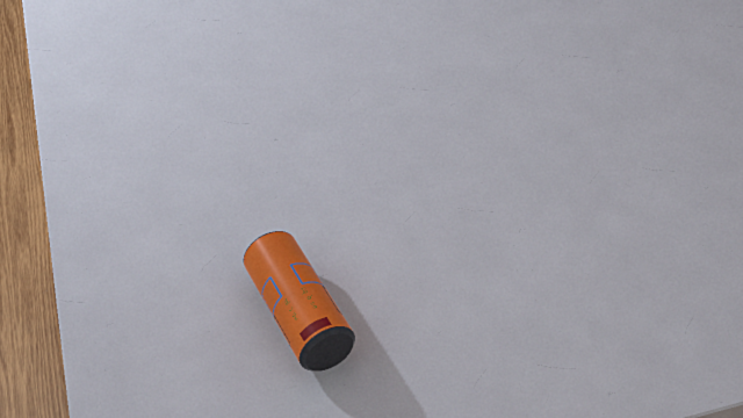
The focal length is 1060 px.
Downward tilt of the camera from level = 45 degrees
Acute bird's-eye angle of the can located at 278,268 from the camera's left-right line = 63 degrees
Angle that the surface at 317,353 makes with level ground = 90 degrees
